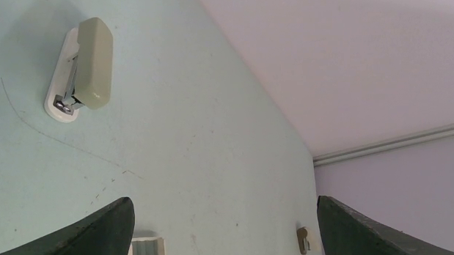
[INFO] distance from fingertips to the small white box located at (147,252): 230 millimeters
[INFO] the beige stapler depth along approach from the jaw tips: 157 millimeters
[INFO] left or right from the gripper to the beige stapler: Left
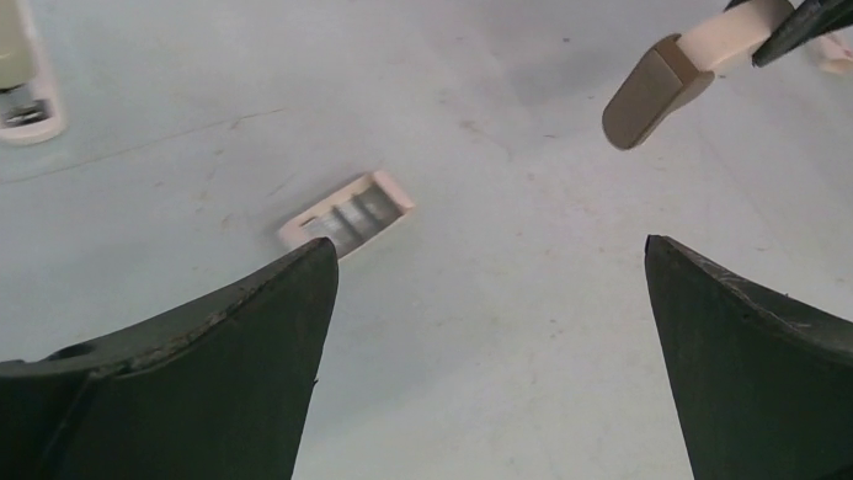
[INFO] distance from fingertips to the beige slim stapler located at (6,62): 232 millimeters
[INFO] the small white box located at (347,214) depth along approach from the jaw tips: 90 millimeters
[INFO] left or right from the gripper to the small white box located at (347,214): Left
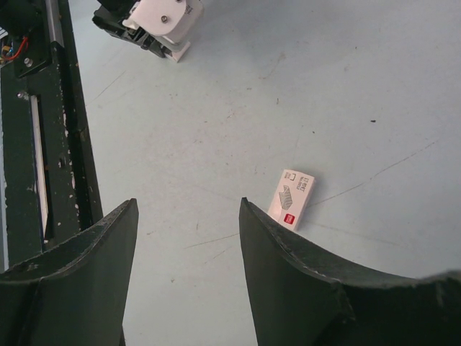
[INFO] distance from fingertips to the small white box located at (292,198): 175 millimeters
